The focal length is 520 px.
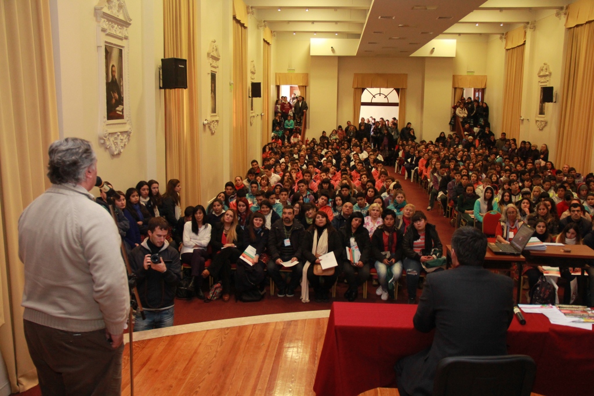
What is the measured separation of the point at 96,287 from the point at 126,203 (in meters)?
4.59

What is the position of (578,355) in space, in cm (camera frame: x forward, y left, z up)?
(318, -171, -95)

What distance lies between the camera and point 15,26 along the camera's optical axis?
3840 mm

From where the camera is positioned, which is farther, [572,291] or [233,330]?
[572,291]

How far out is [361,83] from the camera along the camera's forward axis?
2294 cm

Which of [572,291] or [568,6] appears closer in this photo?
[572,291]

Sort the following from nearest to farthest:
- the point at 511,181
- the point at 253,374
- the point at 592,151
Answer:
the point at 253,374, the point at 511,181, the point at 592,151

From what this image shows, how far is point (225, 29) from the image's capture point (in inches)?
449

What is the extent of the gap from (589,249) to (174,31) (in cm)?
631

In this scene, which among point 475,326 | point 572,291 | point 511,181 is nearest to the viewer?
point 475,326

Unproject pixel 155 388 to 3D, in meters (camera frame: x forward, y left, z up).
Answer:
(3.70, 1.00, -1.35)

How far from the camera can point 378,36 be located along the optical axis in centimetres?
1631

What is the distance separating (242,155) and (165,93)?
608cm

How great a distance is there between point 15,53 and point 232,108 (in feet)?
27.8

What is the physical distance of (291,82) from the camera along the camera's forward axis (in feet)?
75.0

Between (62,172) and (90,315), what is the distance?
0.64 metres

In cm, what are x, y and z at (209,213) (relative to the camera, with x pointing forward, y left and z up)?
(774, 129, -22)

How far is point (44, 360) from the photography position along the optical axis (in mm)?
2342

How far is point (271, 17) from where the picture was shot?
17062 mm

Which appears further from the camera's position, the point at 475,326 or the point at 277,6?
the point at 277,6

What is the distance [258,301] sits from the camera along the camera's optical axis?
259 inches

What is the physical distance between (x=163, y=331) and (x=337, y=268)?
2.57 meters

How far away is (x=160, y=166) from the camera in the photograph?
7.70 meters
